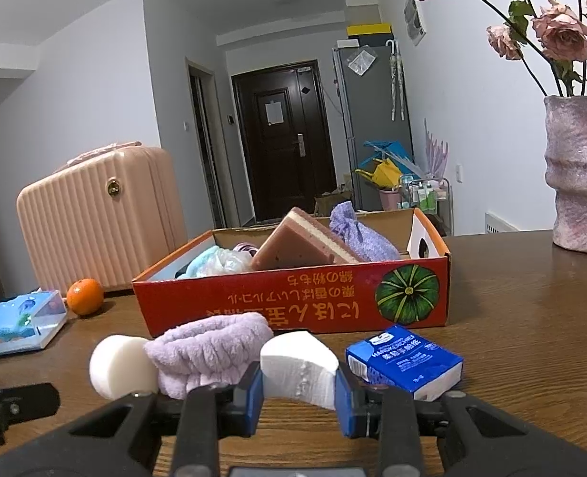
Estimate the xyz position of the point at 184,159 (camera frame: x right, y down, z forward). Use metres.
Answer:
(-0.977, -0.737, 3.071)

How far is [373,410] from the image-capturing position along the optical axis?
0.090m

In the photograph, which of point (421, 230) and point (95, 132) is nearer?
point (421, 230)

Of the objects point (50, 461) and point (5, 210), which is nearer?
point (50, 461)

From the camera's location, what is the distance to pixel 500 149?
1144 millimetres

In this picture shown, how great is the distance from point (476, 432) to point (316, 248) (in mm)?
246

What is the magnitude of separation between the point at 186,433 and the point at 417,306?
0.272m

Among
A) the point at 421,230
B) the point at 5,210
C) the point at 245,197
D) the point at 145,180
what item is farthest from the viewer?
the point at 245,197

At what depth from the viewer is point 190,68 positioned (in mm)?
3361

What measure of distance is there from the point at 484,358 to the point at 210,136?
398.2cm

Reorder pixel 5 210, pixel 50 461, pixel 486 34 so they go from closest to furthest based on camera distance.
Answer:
pixel 50 461
pixel 486 34
pixel 5 210

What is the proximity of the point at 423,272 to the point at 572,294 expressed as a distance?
20.6cm

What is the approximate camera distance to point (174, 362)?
24.2 cm

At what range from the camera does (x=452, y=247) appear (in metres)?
0.517

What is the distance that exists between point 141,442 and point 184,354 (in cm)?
18.6

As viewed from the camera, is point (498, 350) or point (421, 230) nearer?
point (498, 350)

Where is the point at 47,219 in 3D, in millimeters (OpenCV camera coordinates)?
(-434, -49, 519)

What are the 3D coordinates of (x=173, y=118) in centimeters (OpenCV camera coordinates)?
(-104.6, -107.6, 287.5)

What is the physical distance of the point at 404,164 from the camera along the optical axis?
2.247 meters

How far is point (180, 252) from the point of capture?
0.468 meters

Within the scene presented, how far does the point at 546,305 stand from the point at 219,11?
421.2 centimetres

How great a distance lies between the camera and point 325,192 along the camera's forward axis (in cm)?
485.6

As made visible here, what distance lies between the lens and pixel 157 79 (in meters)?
2.612
